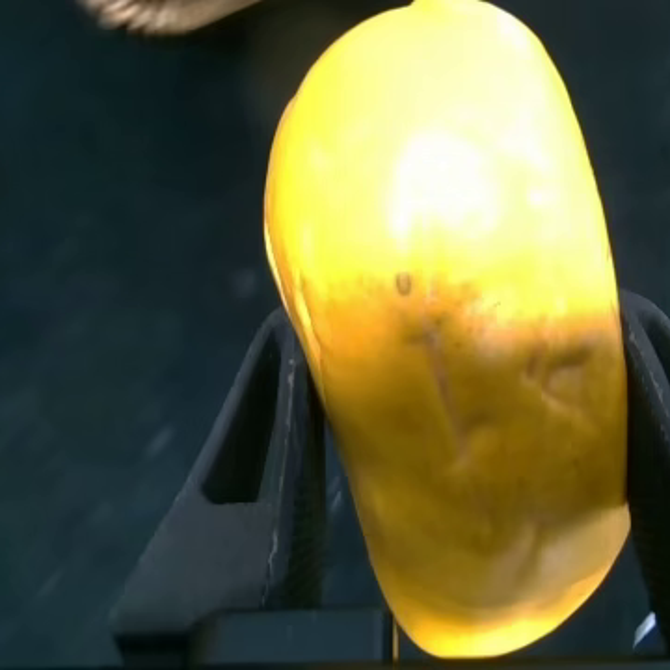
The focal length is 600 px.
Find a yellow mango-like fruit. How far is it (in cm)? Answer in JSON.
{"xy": [436, 235], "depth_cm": 7.4}
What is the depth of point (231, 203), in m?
0.179
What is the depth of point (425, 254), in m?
0.074
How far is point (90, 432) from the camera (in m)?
0.158
